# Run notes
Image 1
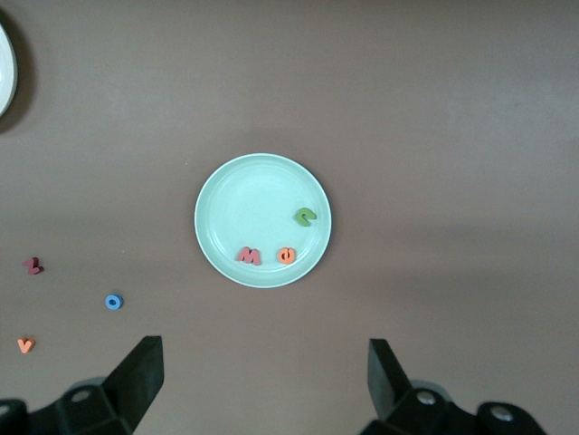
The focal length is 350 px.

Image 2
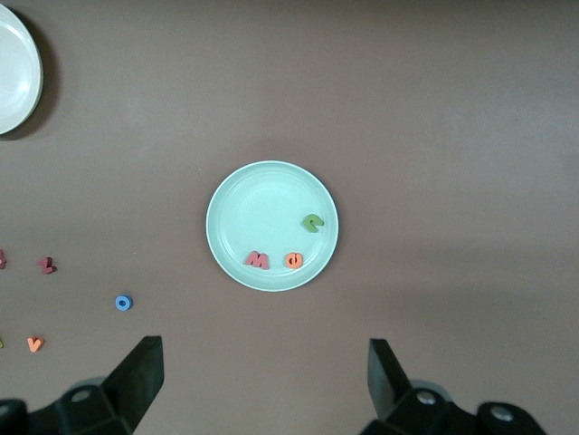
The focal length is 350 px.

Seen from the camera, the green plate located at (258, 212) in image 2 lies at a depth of 54.0 cm.
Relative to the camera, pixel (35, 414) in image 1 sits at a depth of 10.5 cm.
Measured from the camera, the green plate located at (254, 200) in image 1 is 51.9 cm away.
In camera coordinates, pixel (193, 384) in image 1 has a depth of 59.2 cm.
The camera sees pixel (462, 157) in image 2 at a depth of 51.6 cm.
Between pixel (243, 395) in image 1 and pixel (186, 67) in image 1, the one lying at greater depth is pixel (243, 395) in image 1.
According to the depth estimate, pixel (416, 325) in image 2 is 55.8 cm from the camera.
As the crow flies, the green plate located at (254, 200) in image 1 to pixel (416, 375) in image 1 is 38.5 cm.
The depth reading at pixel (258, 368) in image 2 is 58.6 cm.
